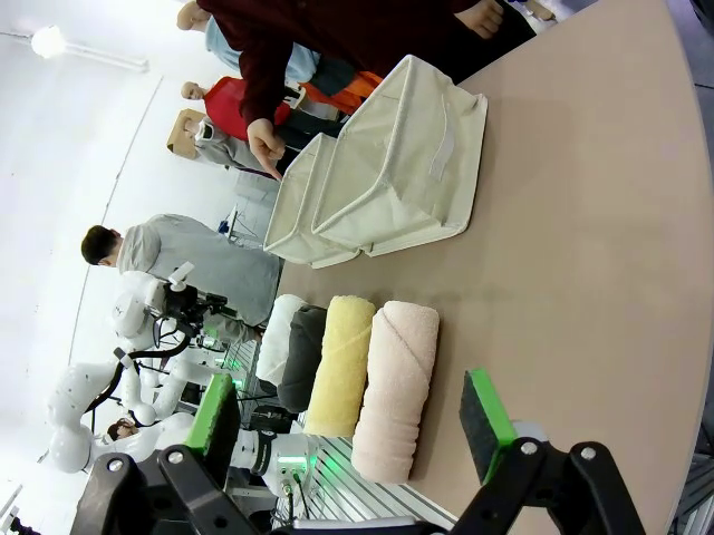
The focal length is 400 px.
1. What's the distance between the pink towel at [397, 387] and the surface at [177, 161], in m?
about 4.947 m
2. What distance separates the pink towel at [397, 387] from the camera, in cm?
about 44.7 cm
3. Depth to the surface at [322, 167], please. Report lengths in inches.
about 28.9 in
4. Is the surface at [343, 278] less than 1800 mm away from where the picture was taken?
yes
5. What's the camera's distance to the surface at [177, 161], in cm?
about 455.1 cm
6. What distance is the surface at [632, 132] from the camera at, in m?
about 0.297 m
